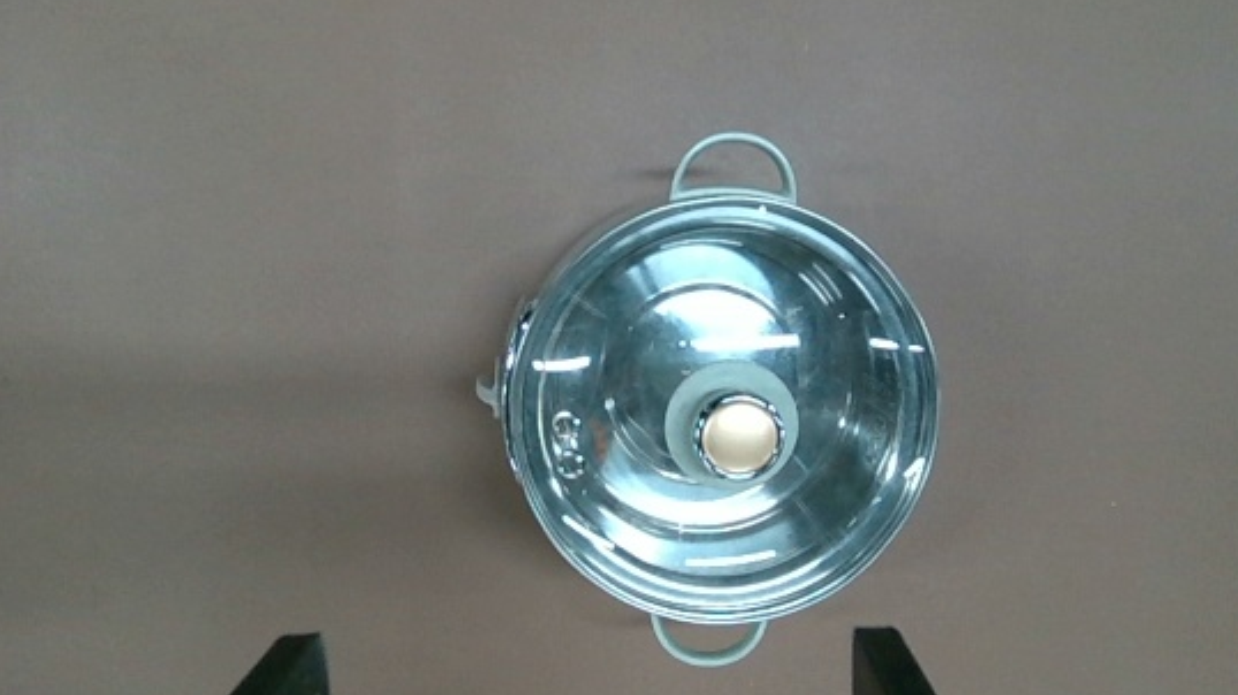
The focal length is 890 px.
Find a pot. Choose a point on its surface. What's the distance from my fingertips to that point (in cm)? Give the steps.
Where the fingertips would meet: at (591, 645), depth ≈ 16.4 cm
Pot: at (728, 431), depth ≈ 44.5 cm
Forward = object depth - fingertip depth = 44.5 - 16.4 = 28.1 cm
Right of the fingertips ≈ 5.0 cm
Down from the fingertips ≈ -0.5 cm
Straight-line distance = √(forward² + right² + down²) = √(28.1² + 5.0² + (-0.5)²) = 28.5 cm
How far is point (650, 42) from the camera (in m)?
0.598
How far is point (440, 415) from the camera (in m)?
0.615
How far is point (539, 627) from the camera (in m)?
0.632
